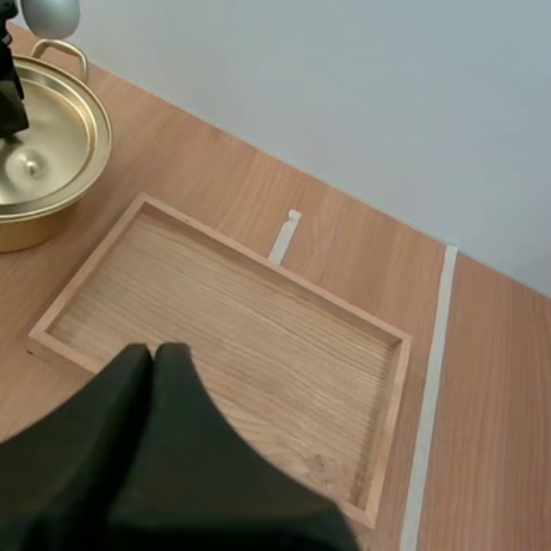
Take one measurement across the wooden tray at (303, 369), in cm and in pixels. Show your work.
Physical size: about 26.0 cm
Edges: (80, 268), (393, 432)
Apparent size = sqrt((393 - 80)^2 + (432 - 268)^2) = 353 px
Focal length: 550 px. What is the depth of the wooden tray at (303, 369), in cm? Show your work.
Depth = focal length * physical size / apparent size = 550 * 26.0 / 353 = 40.5 cm
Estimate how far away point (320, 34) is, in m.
0.466
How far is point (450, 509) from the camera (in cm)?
39.4
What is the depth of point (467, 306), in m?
0.520
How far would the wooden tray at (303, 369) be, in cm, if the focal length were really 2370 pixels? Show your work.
Depth = focal length * physical size / apparent size = 2370 * 26.0 / 353 = 174.6 cm
